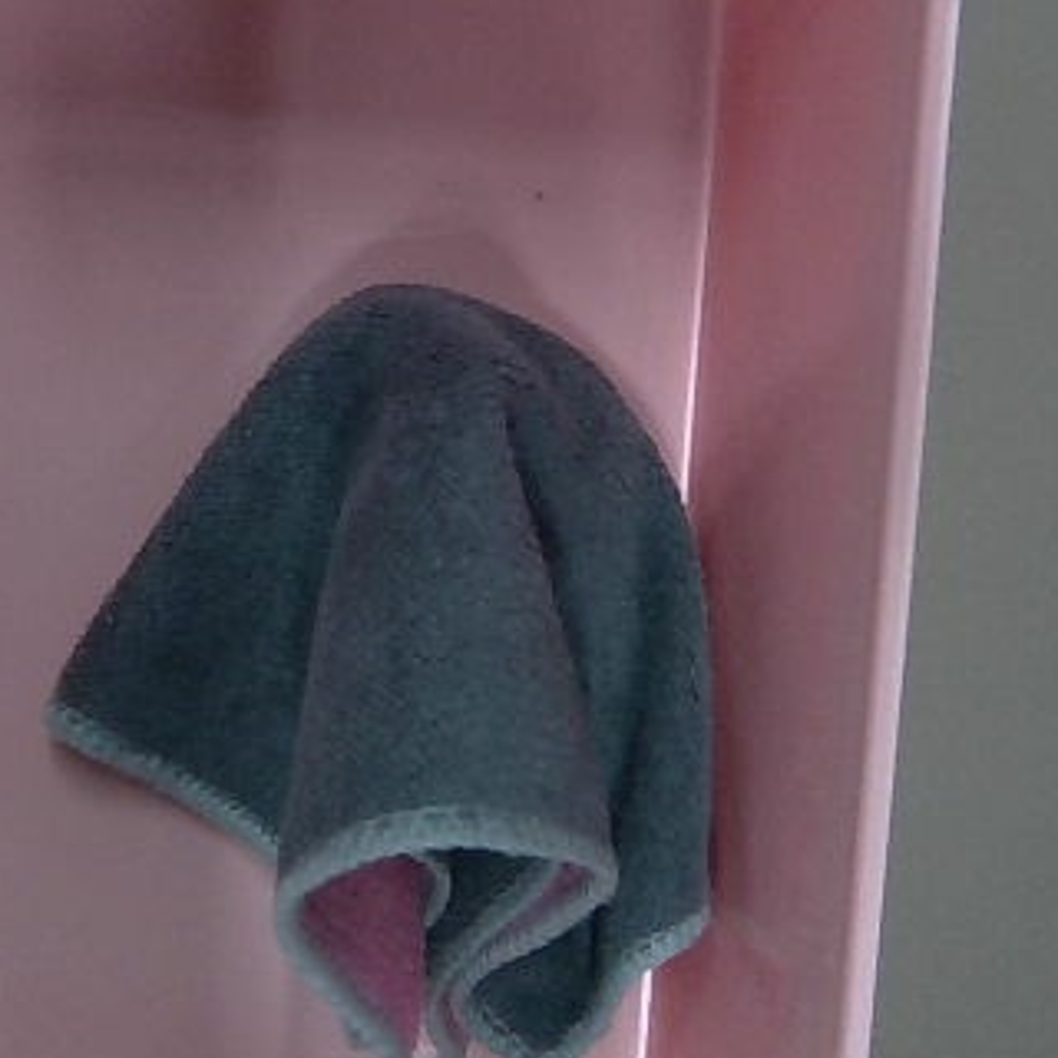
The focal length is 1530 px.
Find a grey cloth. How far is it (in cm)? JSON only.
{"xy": [405, 639], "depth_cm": 24.0}
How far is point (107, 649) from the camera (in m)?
0.296
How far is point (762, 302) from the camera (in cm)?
27.8
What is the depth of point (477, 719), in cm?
23.4
